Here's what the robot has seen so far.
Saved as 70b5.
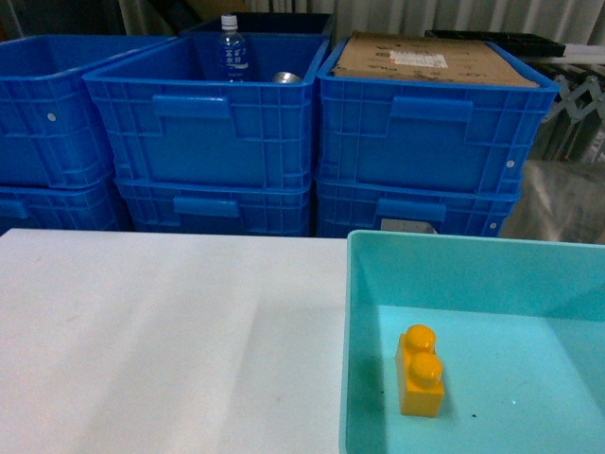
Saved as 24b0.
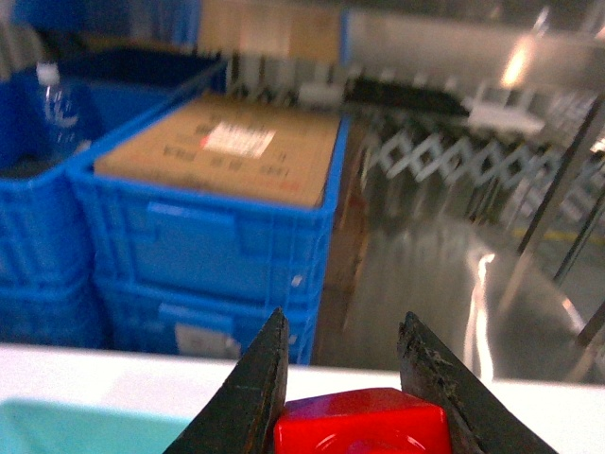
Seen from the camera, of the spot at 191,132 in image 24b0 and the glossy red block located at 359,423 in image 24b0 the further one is the spot at 191,132 in image 24b0.
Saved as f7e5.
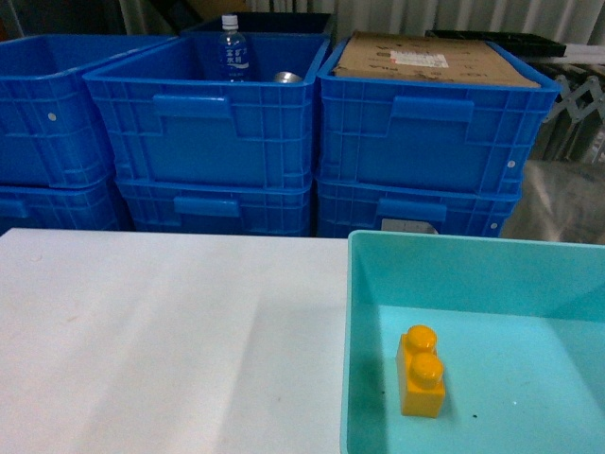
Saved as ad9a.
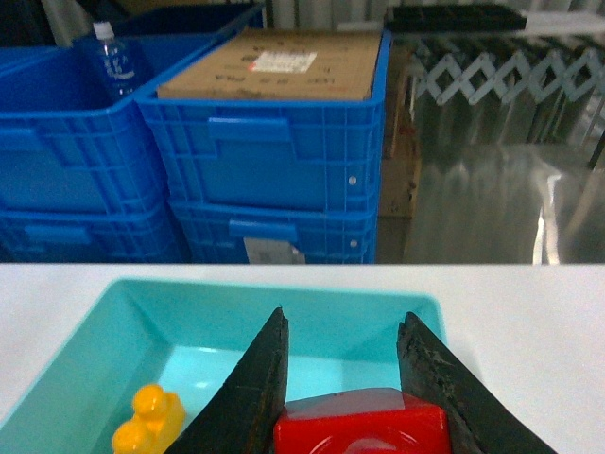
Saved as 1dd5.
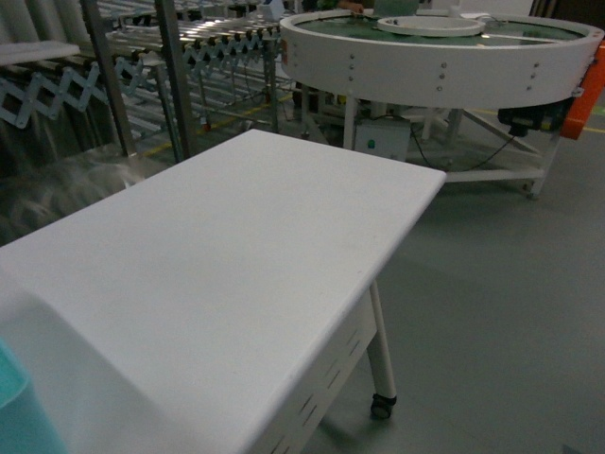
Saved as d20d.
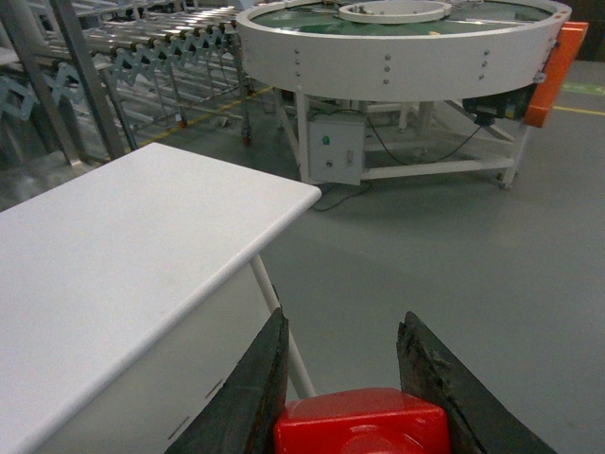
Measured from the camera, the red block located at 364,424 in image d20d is 68mm away.
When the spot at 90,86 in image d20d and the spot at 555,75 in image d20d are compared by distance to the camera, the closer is the spot at 90,86 in image d20d.
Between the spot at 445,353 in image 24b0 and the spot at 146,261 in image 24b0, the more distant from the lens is the spot at 146,261 in image 24b0.
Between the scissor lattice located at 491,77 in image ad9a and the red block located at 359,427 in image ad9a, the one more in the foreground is the red block.
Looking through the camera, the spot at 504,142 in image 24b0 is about 1382mm away.
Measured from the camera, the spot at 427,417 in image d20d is 76mm away.
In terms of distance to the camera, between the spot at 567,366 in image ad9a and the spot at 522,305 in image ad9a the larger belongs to the spot at 522,305 in image ad9a.
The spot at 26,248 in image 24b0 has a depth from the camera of 455mm.
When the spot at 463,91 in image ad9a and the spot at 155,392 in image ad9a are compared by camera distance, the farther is the spot at 463,91 in image ad9a.
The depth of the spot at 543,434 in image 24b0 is 456mm.
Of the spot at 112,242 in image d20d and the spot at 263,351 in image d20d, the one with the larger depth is the spot at 112,242 in image d20d.
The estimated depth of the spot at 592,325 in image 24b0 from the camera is 981mm.
